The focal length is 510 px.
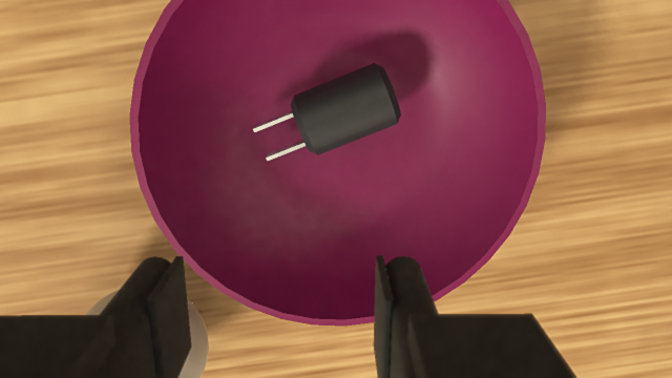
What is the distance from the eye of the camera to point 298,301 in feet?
0.704

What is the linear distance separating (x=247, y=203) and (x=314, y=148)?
4.5 cm

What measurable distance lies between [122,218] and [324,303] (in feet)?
0.332

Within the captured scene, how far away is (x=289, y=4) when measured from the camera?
0.648 ft

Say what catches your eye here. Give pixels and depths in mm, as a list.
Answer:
- plug (340, 111): 193 mm
- bowl (351, 194): 232 mm

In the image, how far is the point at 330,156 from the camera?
0.226 m

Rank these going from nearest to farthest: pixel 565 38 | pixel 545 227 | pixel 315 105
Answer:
pixel 315 105
pixel 565 38
pixel 545 227

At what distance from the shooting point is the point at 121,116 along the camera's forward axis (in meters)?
0.220

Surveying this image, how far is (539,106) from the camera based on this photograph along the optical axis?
188mm

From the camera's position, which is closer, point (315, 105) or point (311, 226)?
point (315, 105)

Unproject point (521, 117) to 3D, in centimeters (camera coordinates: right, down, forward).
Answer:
(7.1, -2.7, 19.6)

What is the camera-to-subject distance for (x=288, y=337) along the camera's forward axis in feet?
0.847

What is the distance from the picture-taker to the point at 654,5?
216 millimetres

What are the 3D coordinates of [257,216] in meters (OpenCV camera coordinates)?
(-0.034, 0.012, 0.225)

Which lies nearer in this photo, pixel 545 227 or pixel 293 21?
pixel 293 21

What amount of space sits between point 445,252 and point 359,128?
0.215ft

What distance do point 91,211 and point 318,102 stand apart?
11.9 cm

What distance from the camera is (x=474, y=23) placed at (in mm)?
190
